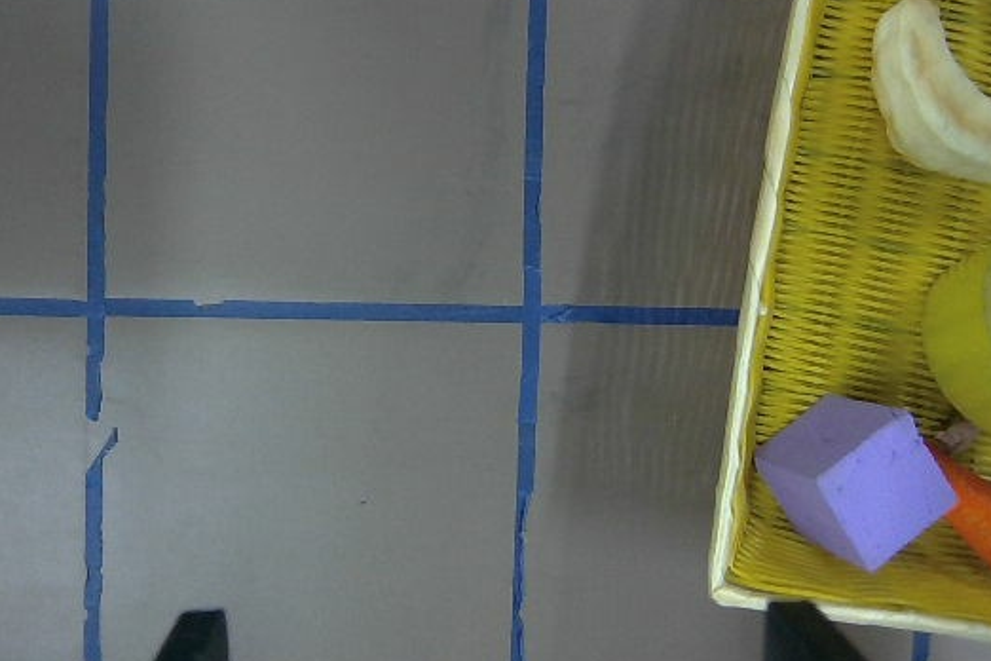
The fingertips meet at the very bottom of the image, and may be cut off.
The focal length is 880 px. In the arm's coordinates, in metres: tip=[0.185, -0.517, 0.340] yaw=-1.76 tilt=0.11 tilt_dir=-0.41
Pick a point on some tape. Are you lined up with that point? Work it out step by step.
Tape: at (976, 348)
Going straight down, the gripper lands at: (436, 415)
Error right in the image ≈ 0.272 m
Error up in the image ≈ 0.036 m
Image right, in the arm's axes = (cos(yaw), sin(yaw)) = (cos(-1.76), sin(-1.76)) = (-0.188, -0.982)
Image up, in the arm's axes = (-sin(yaw), cos(yaw)) = (0.982, -0.188)
Move = error right × image right + error up × image up = 0.272 × (-0.188, -0.982) + 0.036 × (0.982, -0.188) = (-0.016, -0.274) m
New position = tip + move = (0.185, -0.517) + (-0.016, -0.274) = (0.169, -0.791) m
Length of the move = √((-0.016)² + (-0.274)²) = 0.274 m
Lined up (within 0.02 m)? 0.274 ≥ 0.02, so no
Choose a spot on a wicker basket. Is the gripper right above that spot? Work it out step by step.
Wicker basket: at (859, 228)
Going straight down, the gripper lands at: (436, 415)
Error right in the image ≈ 0.243 m
Error up in the image ≈ 0.103 m
Image right, in the arm's axes = (cos(yaw), sin(yaw)) = (cos(-1.76), sin(-1.76)) = (-0.188, -0.982)
Image up, in the arm's axes = (-sin(yaw), cos(yaw)) = (0.982, -0.188)
Move = error right × image right + error up × image up = 0.243 × (-0.188, -0.982) + 0.103 × (0.982, -0.188) = (0.055, -0.258) m
New position = tip + move = (0.185, -0.517) + (0.055, -0.258) = (0.240, -0.775) m
Length of the move = √(0.055² + (-0.258)²) = 0.264 m
Lined up (within 0.02 m)? 0.264 ≥ 0.02, so no
